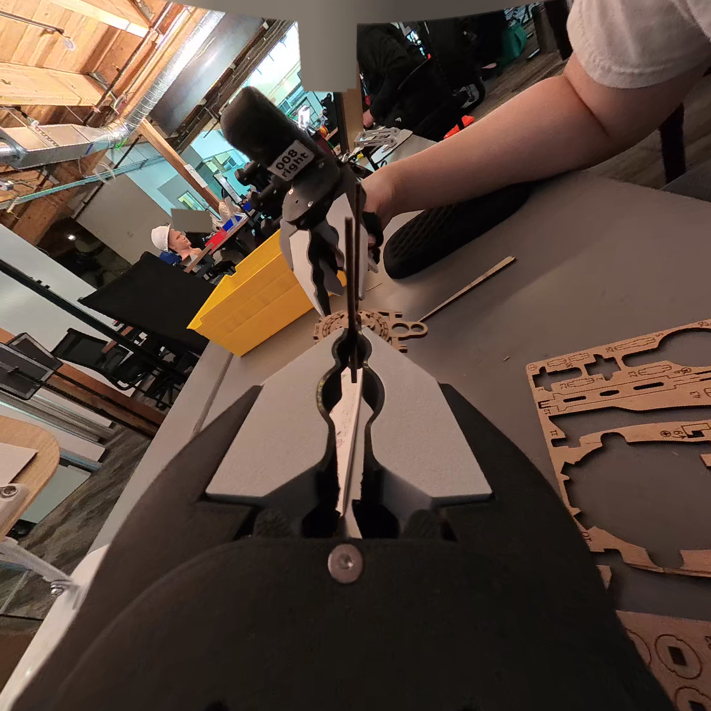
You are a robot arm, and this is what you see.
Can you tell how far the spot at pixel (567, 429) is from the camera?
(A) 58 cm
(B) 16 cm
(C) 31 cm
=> (B) 16 cm
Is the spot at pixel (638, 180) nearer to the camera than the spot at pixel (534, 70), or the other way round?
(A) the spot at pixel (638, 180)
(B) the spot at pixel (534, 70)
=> (A) the spot at pixel (638, 180)
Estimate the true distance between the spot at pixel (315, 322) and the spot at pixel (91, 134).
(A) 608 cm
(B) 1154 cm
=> (A) 608 cm
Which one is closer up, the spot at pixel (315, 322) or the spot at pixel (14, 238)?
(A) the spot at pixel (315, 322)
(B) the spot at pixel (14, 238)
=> (A) the spot at pixel (315, 322)
